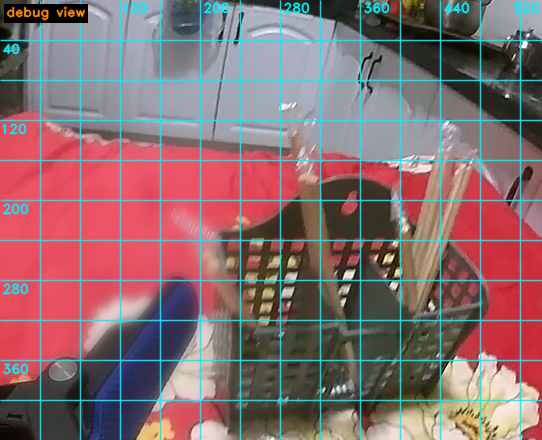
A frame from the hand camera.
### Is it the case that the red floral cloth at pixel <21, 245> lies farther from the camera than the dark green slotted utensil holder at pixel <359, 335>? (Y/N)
Y

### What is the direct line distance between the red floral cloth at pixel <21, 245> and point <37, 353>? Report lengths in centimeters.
12.9

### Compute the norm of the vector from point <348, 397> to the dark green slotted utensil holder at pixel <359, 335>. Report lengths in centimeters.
8.2

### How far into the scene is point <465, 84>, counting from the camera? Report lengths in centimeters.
75.5

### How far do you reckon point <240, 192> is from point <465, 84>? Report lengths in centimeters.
53.6

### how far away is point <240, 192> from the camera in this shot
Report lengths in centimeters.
52.6

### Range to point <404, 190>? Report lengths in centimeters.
59.2

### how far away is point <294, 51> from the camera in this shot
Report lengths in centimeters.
159.6

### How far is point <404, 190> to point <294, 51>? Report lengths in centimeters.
118.6

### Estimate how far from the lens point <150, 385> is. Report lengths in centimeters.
9.2

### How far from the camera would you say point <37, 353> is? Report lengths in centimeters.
28.7

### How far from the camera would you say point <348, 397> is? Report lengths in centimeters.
29.7

